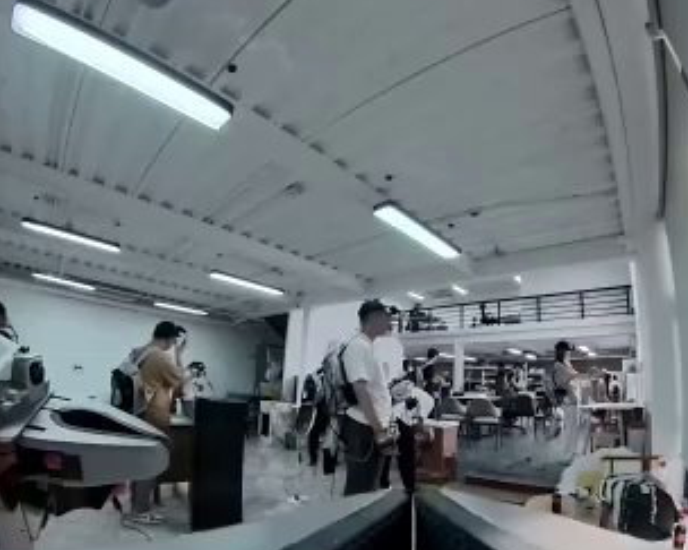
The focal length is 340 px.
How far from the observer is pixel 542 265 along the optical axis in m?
3.495

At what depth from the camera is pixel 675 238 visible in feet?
5.001

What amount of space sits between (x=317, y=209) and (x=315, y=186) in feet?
1.423

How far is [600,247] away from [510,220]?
3.725 feet

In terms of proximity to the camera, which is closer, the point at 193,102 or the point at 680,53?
the point at 680,53

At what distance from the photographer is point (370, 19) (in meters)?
1.463

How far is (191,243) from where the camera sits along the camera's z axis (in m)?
4.420

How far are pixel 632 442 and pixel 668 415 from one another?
4.076 feet

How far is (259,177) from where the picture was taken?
297.4cm

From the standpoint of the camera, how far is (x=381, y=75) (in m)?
1.798

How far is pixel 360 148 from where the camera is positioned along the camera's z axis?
96.47 inches

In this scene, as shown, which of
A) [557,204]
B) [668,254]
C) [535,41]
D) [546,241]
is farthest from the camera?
[546,241]

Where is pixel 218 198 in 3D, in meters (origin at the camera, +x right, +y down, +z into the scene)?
(-1.233, -0.755, 3.362)

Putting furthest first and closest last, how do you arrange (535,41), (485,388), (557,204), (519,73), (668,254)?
(485,388)
(557,204)
(668,254)
(519,73)
(535,41)

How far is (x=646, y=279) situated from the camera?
6.410 ft

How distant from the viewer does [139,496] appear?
7.695 feet

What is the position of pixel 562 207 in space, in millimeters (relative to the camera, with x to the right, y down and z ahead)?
(1942, -671, 2692)

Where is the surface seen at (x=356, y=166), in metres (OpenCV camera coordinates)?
(0.082, -0.855, 2.679)

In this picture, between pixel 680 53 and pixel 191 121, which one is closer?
pixel 680 53

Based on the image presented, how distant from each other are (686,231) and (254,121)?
2637 millimetres

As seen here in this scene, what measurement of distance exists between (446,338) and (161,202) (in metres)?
3.954

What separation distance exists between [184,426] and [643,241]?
168.81 inches

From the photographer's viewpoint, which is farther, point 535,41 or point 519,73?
point 519,73
